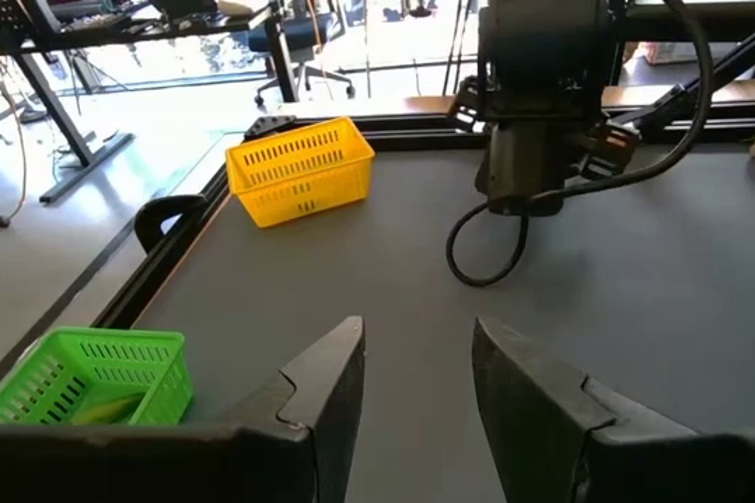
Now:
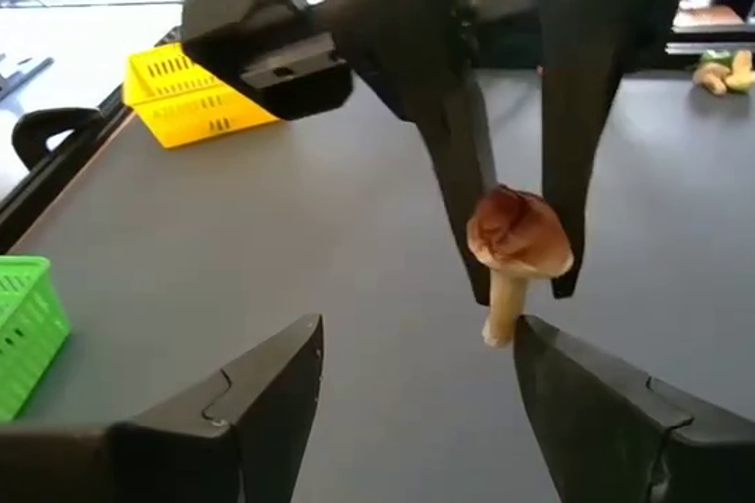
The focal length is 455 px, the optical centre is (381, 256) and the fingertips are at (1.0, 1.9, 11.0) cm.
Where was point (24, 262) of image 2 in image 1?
[165, 338]
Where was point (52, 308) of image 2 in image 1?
[183, 375]
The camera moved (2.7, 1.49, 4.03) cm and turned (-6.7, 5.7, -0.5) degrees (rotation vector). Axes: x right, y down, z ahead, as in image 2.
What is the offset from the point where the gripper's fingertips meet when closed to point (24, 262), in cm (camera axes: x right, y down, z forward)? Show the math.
In image 1: (165, 338)
Lens distortion: small
Without the rotation = (165, 338) rotated by (6.7, -5.7, 0.5) degrees = (110, 285)
Disparity in x = 110 - 24 = 86 px
Pixels from centre = 110 - 381 = -271 px
Depth = (focal length * move right - pixels from centre * move ahead) / disparity = (455 * 2.7 - (-271) * 4.03) / 86 = (1228.5 - (-1092.13)) / 86 = 2320.63 / 86 = 27.0 cm
Right of the camera ~ -21.5 cm
Down from the camera ~ 0.3 cm
Offset = (right, down, depth) - fingertips = (-21.5, 0.3, 27.0) - (1.0, 1.9, 11.0) = (-22.5, -1.6, 16.0) cm
If I closed now, would that point be between the fingertips? no
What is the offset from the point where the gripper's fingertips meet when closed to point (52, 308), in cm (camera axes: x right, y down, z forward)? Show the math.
In image 1: (183, 375)
Lens distortion: small
Without the rotation = (183, 375) rotated by (6.7, -5.7, 0.5) degrees = (131, 322)
Disparity in x = 131 - 52 = 79 px
Pixels from centre = 131 - 381 = -250 px
Depth = (focal length * move right - pixels from centre * move ahead) / disparity = (455 * 2.7 - (-250) * 4.03) / 79 = (1228.5 - (-1007.5)) / 79 = 2236 / 79 = 28.3 cm
Right of the camera ~ -20.7 cm
Down from the camera ~ 3.3 cm
Offset = (right, down, depth) - fingertips = (-20.7, 3.3, 28.3) - (1.0, 1.9, 11.0) = (-21.7, 1.4, 17.3) cm
If I closed now, would that point be between the fingertips? no
